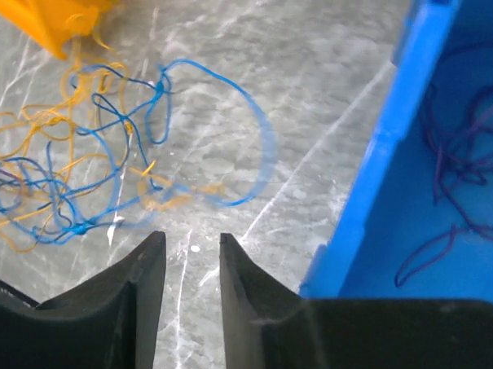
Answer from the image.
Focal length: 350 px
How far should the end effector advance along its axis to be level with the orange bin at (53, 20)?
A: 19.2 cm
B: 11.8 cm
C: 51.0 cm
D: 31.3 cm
A
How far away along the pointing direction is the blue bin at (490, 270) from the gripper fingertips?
2.1 cm
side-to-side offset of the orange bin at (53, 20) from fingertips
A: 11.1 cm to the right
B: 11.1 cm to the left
B
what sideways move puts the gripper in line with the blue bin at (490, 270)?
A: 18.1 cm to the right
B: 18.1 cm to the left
A
